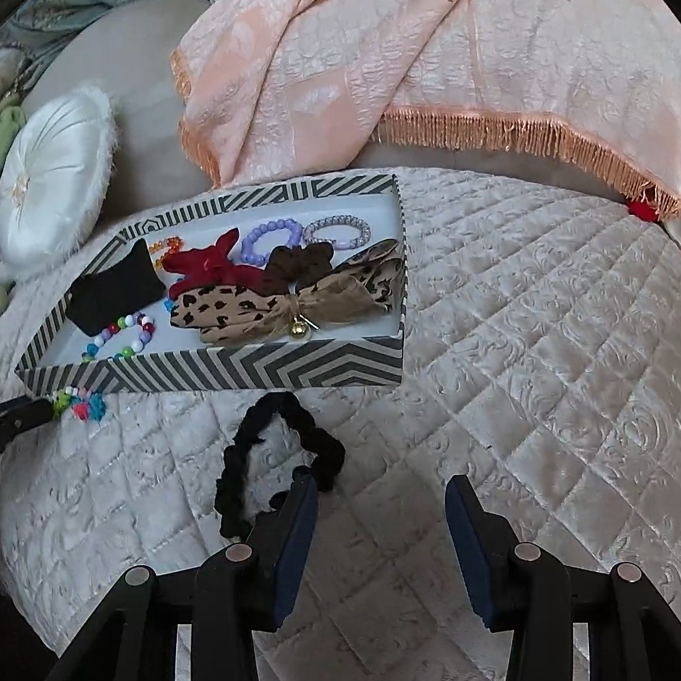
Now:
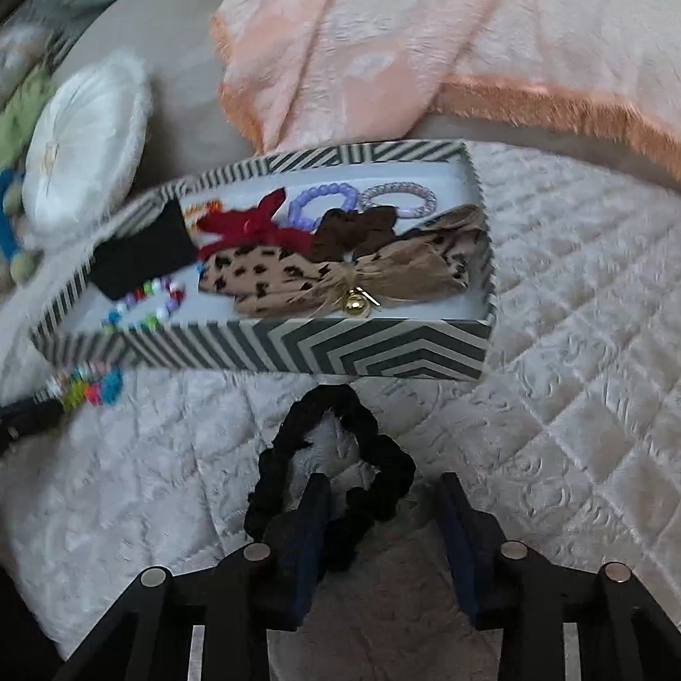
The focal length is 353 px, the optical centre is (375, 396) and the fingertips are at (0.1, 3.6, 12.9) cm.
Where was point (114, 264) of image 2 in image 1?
[88, 301]
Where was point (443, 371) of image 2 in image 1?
[370, 379]
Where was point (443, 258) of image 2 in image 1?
[367, 286]
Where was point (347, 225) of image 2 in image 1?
[291, 261]
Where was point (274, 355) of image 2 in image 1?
[235, 375]
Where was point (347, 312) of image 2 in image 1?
[292, 336]
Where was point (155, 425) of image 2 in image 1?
[138, 436]
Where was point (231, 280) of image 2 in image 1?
[197, 315]
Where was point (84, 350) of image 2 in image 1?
[68, 378]
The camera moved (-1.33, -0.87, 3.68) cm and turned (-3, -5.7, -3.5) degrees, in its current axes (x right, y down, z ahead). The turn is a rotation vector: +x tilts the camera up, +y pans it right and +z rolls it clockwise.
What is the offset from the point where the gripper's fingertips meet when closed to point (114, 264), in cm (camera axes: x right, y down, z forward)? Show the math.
In image 1: (88, 301)
Lens distortion: too large to triangulate
Estimated depth ≈ 19.4 cm
Right of the camera ≈ -19.3 cm
Down from the camera ≈ -9.7 cm
From the fingertips = (right, down, depth) − fingertips = (-19.3, -9.7, 19.4) − (0.1, 3.6, 12.9) = (-19.4, -13.3, 6.5) cm
If I closed now, would that point be between the fingertips? no
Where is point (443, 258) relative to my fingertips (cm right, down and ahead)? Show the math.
In image 1: (367, 286)
Lens distortion: too large to triangulate
Estimated depth ≈ 15.6 cm
Right of the camera ≈ 3.2 cm
Down from the camera ≈ -6.5 cm
From the fingertips = (right, down, depth) − fingertips = (3.2, -6.5, 15.6) − (0.1, 3.6, 12.9) = (3.1, -10.1, 2.7) cm
If I closed now, would that point be between the fingertips? no
